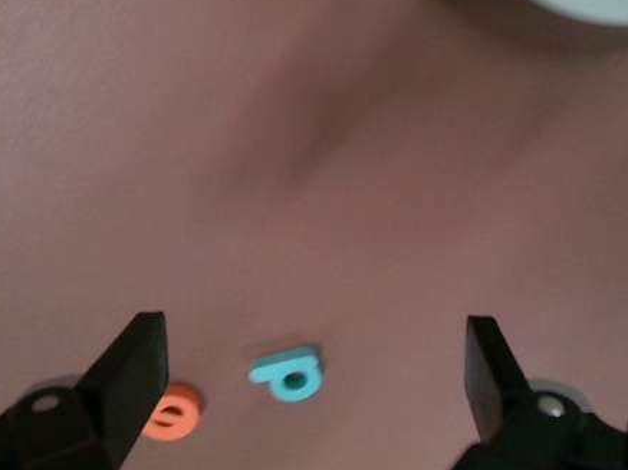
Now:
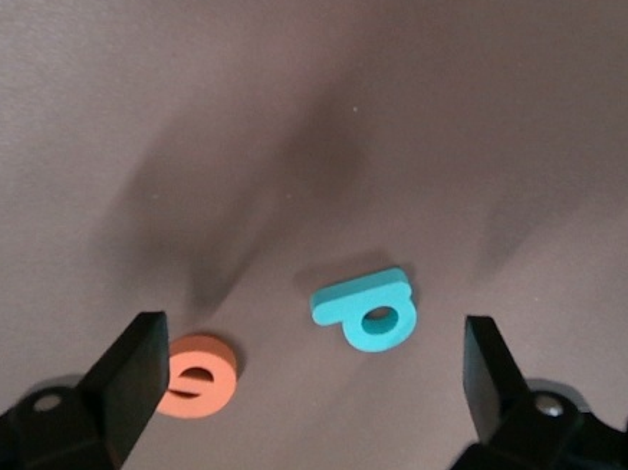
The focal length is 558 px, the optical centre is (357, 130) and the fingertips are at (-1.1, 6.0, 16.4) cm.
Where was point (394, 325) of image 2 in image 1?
[304, 384]
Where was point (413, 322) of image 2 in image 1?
[318, 383]
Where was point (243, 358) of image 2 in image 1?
[204, 401]
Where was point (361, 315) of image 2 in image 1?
[283, 377]
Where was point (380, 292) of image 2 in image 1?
[296, 362]
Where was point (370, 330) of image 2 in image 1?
[288, 387]
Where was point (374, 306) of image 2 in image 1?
[292, 371]
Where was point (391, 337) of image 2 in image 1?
[302, 392]
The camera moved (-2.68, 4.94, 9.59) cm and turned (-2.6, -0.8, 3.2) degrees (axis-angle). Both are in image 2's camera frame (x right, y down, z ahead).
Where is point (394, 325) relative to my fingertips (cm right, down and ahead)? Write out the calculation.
Same point in image 1: (304, 384)
Lens distortion: small
With the camera's turn undone = (304, 384) rotated by (2.6, 0.8, -3.2) degrees = (326, 356)
Parallax in x = 326 - 394 = -68 px
Pixels from centre = 326 - 357 = -31 px
Depth = (focal length × move right - pixels from centre × move ahead) / parallax = (558 × (-2.68) - (-31) × 9.59) / (-68) = (-1495.44 - (-297.29)) / (-68) = -1198.15 / (-68) = 17.6 cm
Right of the camera = (x - centre x) × depth / focal length = (394 - 357) × 17.6 / 558 = 1.2 cm
Down from the camera = (y - centre y) × depth / focal length = (325 - 130) × 17.6 / 558 = 6.2 cm
From the fingertips = (right, down, depth) - fingertips = (1.2, 6.2, 17.6) - (-1.1, 6.0, 16.4) = (2.3, 0.2, 1.2) cm
If I closed now, would that point be between the fingertips? maybe
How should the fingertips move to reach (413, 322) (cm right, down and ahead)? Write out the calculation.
Same point in image 1: (318, 383)
Lens distortion: small
With the camera's turn undone = (318, 383) rotated by (2.6, 0.8, -3.2) degrees = (340, 354)
Parallax in x = 340 - 413 = -73 px
Pixels from centre = 340 - 357 = -17 px
Depth = (focal length × move right - pixels from centre × move ahead) / parallax = (558 × (-2.68) - (-17) × 9.59) / (-73) = (-1495.44 - (-163.03)) / (-73) = -1332.41 / (-73) = 18.3 cm
Right of the camera = (x - centre x) × depth / focal length = (413 - 357) × 18.3 / 558 = 1.8 cm
Down from the camera = (y - centre y) × depth / focal length = (322 - 130) × 18.3 / 558 = 6.3 cm
From the fingertips = (right, down, depth) - fingertips = (1.8, 6.3, 18.3) - (-1.1, 6.0, 16.4) = (2.9, 0.3, 1.9) cm
If I closed now, would that point be between the fingertips? no
